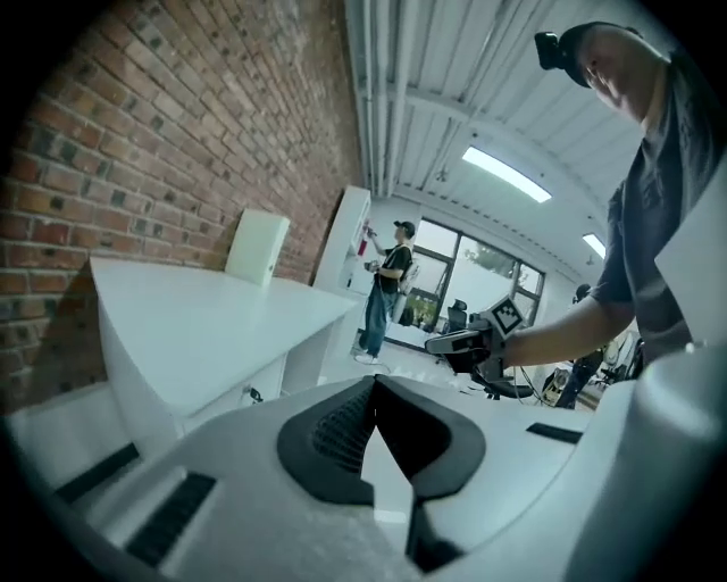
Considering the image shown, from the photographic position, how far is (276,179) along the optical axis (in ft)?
2.659

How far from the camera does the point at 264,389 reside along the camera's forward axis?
0.325m

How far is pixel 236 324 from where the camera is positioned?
295mm

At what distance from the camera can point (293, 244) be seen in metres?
1.272

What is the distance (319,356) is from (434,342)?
0.780 metres

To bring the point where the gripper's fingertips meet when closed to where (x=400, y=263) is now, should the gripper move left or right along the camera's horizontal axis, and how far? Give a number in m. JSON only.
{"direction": "right", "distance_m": 0.357}

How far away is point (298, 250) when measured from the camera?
4.505ft

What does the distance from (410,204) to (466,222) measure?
1163 millimetres

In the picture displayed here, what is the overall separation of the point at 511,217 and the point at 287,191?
11.488ft

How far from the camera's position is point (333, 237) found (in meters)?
1.759

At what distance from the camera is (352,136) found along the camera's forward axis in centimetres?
145.4

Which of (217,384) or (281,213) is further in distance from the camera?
(281,213)

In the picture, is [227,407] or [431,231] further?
[431,231]

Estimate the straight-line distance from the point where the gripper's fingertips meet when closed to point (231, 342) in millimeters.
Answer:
256

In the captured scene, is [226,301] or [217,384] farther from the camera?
[226,301]

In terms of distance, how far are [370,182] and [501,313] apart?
9.862ft

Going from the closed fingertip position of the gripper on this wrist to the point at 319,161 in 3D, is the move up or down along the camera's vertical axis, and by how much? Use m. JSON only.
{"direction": "up", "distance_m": 1.082}

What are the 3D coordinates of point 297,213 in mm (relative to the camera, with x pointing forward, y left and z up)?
(1157, 509, 586)

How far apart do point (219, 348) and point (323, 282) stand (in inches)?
63.04

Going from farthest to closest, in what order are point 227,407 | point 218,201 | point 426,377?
point 426,377 → point 218,201 → point 227,407

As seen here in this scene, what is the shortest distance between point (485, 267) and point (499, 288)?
0.561 metres

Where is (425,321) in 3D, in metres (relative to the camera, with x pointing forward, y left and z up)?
(3.246, -1.166, -0.569)

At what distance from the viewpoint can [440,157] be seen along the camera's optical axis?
189.6 centimetres

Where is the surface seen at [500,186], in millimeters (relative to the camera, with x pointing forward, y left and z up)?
(1919, -1985, 1557)

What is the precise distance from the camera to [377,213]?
2.987 meters

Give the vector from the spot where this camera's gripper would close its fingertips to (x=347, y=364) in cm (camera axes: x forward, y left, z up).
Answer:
(165.1, 21.1, -72.4)

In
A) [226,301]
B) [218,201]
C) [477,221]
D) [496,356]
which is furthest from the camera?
[477,221]
